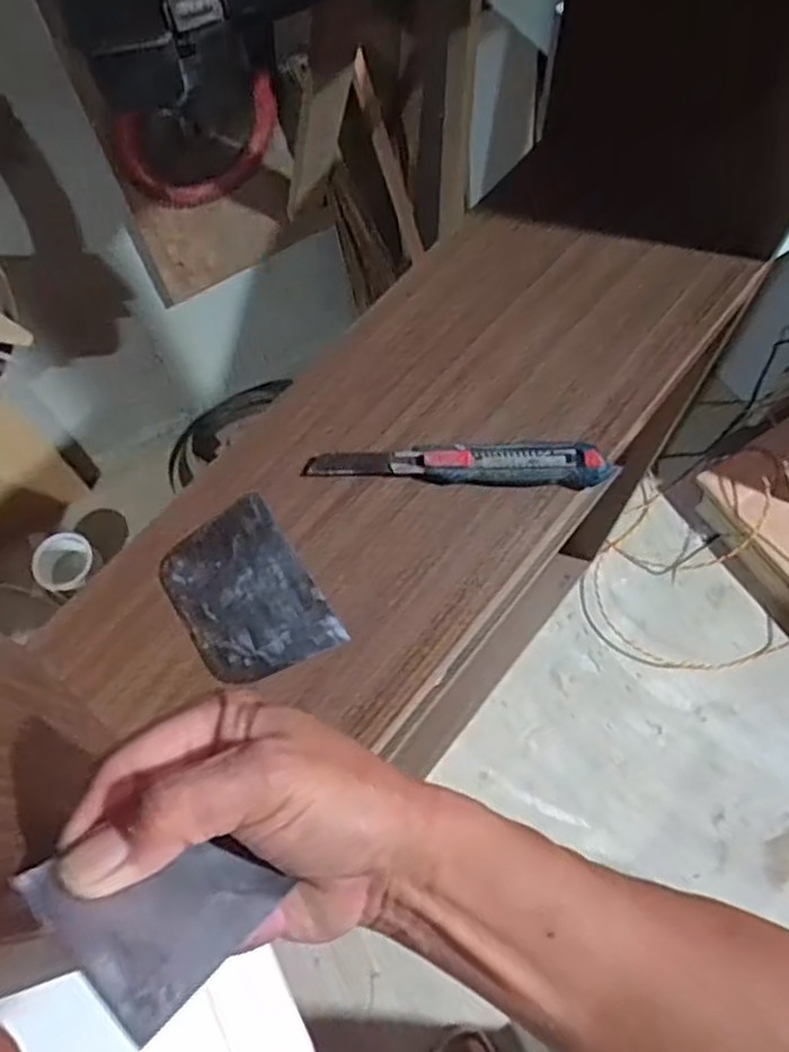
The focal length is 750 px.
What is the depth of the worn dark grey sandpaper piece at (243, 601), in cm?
57.2
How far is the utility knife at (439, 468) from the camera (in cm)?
59.6
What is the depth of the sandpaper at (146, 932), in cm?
23.8
